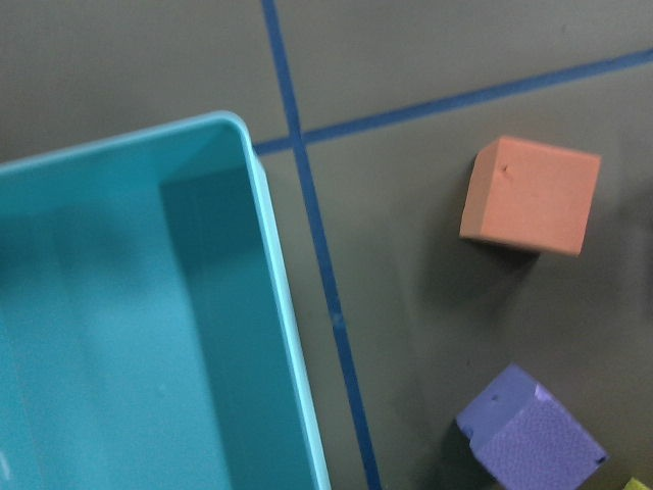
Question: Is the surface at [66, 160] or the surface at [480, 346] the nearer one?
Answer: The surface at [66, 160].

Question: How much extra depth does the surface at [307, 217] have over the surface at [534, 405]?
Answer: 59 millimeters.

Question: Compute the depth of the surface at [545, 300] in camera coordinates.
Answer: 350 millimeters.

Question: How far apart, point to point, are the surface at [534, 405] and the surface at [38, 60]?
Answer: 427 millimeters.

Question: Say the depth of the surface at [38, 60].
Answer: 357 millimeters.

Question: Is the surface at [30, 221] out past 200 millimeters from the camera? Yes or no?
Answer: Yes.

Question: Next, the distance between the surface at [66, 160] and the surface at [30, 221].
Answer: 137 millimeters.

